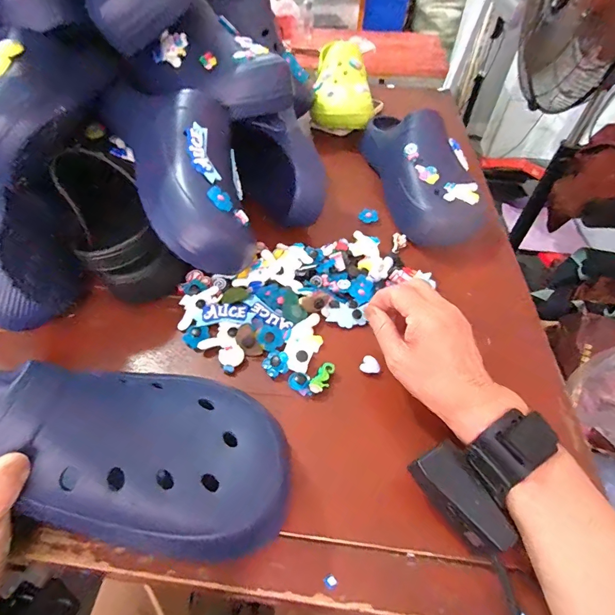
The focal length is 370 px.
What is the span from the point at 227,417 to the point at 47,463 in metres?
0.104

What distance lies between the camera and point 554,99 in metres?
0.891

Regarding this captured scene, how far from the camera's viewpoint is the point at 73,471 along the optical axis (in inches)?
8.18

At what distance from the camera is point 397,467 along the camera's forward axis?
0.287 meters

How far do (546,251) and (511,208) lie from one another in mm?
344

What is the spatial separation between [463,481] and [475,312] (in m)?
0.202

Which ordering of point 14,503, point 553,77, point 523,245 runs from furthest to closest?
point 523,245 → point 553,77 → point 14,503

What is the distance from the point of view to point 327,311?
389 mm

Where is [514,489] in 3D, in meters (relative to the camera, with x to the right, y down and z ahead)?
(0.137, 0.121, 0.248)

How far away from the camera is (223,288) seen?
40.7 cm

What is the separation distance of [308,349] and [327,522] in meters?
0.146

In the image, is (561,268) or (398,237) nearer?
(398,237)

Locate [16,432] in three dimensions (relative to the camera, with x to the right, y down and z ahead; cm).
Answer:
(-15.6, 6.7, 19.7)

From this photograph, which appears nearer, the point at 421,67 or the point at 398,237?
the point at 398,237

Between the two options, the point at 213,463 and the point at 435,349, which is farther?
the point at 435,349

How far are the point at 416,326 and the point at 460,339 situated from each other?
0.110ft

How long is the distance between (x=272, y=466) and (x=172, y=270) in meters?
0.256

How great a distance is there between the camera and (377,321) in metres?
0.320

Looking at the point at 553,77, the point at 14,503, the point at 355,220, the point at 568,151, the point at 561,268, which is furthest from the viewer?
the point at 561,268

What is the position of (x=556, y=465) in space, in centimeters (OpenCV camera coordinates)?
(15.9, 10.1, 23.9)

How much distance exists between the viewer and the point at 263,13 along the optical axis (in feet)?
1.848

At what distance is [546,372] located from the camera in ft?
1.167

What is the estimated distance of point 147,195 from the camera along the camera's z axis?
0.355 m
